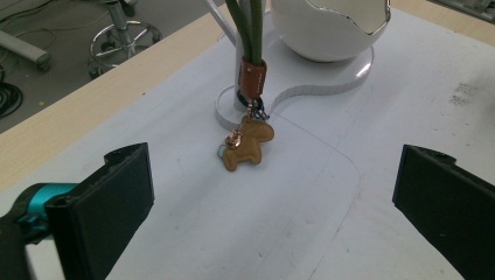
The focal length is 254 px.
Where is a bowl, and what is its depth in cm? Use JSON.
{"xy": [331, 29], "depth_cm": 24.9}
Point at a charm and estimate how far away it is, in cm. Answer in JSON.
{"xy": [247, 145], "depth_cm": 24.0}
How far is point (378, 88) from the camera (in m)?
0.311
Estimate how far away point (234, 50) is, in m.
0.334
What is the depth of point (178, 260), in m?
0.192
